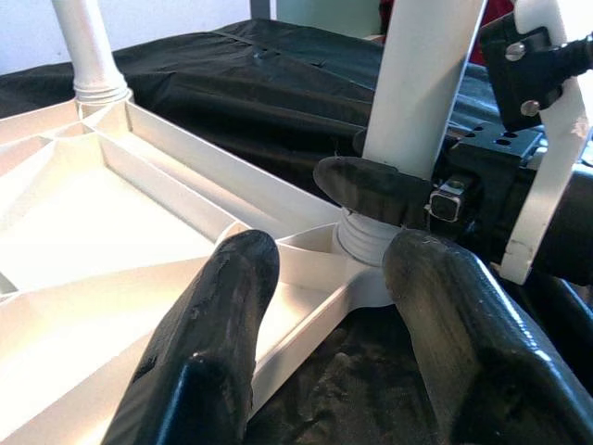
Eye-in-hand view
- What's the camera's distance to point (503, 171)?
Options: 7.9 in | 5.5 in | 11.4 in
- 5.5 in
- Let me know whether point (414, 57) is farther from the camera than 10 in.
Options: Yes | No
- No
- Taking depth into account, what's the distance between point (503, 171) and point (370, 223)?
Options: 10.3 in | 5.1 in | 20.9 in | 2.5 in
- 2.5 in
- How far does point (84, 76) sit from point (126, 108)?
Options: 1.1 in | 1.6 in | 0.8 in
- 1.6 in
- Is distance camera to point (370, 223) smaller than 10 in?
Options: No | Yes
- Yes
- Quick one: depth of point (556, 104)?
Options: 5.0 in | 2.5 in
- 5.0 in
